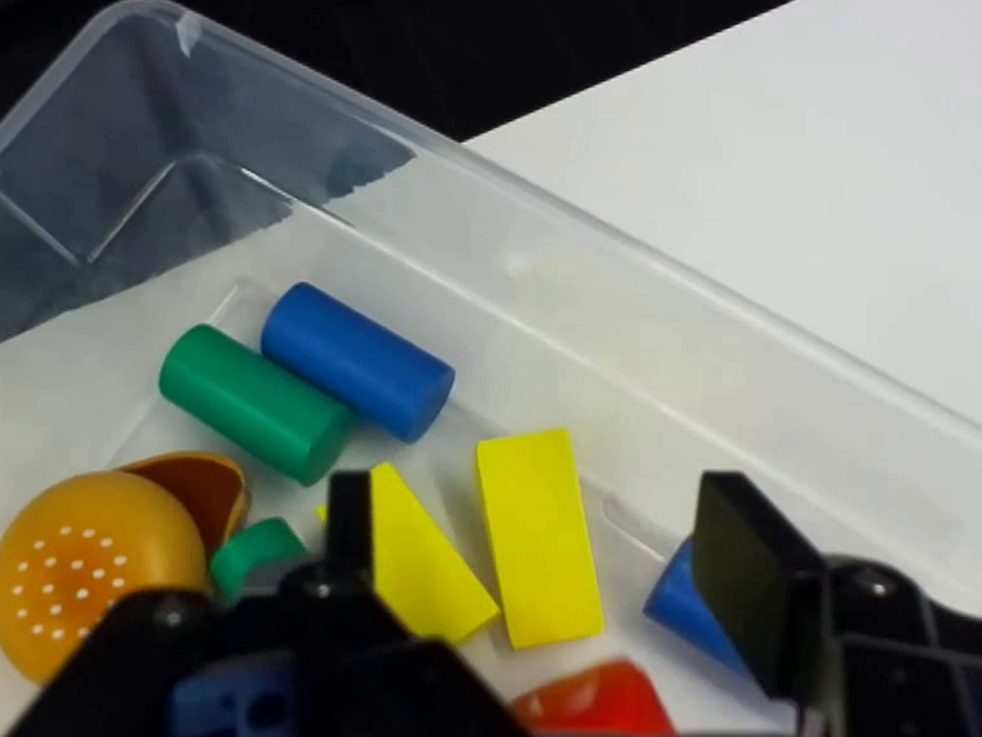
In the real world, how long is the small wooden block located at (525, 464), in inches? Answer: 2.4
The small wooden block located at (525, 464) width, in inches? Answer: 1.1
